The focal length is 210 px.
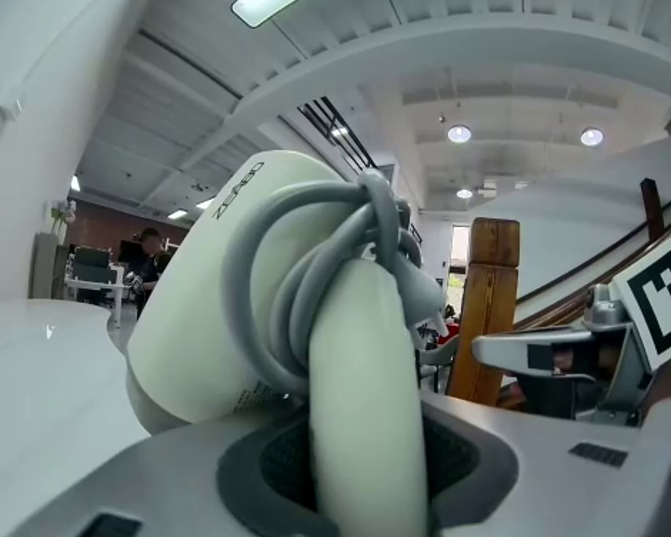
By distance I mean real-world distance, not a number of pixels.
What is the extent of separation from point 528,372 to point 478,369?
0.535m

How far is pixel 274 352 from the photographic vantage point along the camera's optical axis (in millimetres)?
75

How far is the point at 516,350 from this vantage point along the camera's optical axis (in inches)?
5.09

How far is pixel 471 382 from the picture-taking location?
52.2cm

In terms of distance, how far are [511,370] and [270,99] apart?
202.4cm

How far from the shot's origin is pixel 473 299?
0.565 meters

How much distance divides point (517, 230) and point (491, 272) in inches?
6.47

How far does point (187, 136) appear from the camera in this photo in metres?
2.246

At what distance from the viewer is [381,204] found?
7.7cm

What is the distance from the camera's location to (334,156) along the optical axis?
2.623 m

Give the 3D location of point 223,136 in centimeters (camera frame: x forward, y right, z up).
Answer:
(200.8, -119.1, 139.4)

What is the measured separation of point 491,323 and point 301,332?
0.678 meters

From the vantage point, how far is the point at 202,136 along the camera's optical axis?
2260 millimetres

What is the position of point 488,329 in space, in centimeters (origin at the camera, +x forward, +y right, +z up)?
(53.5, 45.6, -17.7)

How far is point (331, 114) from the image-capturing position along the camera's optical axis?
2950 mm

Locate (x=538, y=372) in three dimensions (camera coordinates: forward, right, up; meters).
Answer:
(0.110, 0.152, -0.076)
